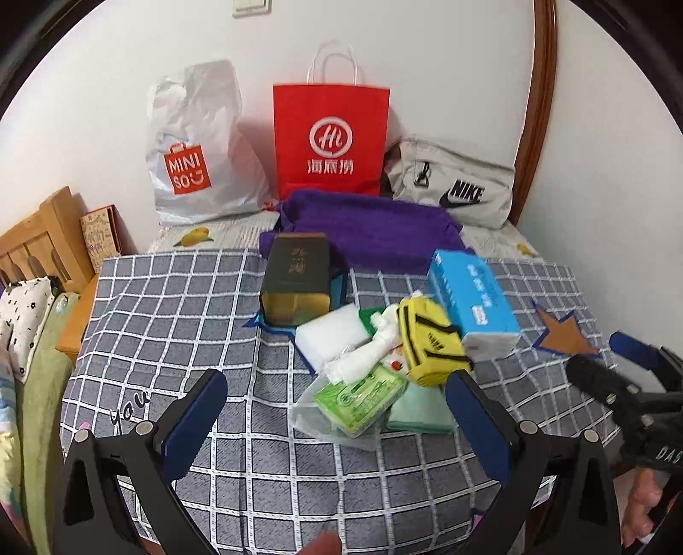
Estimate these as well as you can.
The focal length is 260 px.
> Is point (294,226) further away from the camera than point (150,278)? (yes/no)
Yes.
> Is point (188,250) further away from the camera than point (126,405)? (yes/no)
Yes.
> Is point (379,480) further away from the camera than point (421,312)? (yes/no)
No.
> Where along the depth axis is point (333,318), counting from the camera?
29.0 cm.
